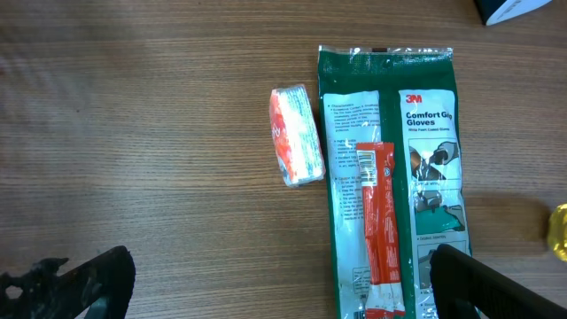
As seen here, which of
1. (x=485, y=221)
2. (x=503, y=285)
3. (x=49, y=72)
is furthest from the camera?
(x=485, y=221)

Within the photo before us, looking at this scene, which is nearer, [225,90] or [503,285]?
[503,285]

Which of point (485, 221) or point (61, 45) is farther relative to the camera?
point (485, 221)

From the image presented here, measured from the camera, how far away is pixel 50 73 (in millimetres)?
246

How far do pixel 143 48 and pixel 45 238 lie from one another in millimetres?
181

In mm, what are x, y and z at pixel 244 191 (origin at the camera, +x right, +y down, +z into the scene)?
(-35, 28, 255)

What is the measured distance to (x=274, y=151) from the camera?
26.1 cm

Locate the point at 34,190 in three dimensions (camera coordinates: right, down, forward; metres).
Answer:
(-0.207, 0.025, 0.236)

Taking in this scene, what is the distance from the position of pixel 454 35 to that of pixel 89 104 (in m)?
0.36

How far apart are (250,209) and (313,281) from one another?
0.278 feet

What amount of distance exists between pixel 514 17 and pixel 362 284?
31.9cm

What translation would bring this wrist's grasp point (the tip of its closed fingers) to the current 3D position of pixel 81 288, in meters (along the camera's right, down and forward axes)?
(-0.049, -0.002, -0.025)

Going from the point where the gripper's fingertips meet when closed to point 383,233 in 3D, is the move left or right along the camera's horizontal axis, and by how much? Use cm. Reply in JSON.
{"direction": "right", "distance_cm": 8.5}

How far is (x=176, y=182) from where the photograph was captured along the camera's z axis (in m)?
0.25

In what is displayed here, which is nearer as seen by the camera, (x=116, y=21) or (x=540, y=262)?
(x=116, y=21)

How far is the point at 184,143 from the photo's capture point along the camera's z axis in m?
0.25

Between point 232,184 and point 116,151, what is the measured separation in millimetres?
103

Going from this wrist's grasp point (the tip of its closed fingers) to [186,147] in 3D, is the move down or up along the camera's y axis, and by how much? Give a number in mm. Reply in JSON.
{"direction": "up", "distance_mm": 45}

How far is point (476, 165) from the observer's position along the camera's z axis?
0.928ft

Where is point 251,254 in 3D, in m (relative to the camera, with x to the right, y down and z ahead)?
(-0.029, 0.082, 0.251)

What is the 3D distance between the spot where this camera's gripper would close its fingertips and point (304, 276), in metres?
0.17

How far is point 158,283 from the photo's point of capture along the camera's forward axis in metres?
0.24

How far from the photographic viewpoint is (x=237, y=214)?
252 millimetres

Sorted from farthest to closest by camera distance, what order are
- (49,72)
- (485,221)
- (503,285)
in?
(485,221) → (49,72) → (503,285)

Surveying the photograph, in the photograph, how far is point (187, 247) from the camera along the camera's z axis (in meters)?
0.24

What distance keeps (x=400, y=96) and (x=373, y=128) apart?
0.137ft

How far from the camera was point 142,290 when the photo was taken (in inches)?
9.36
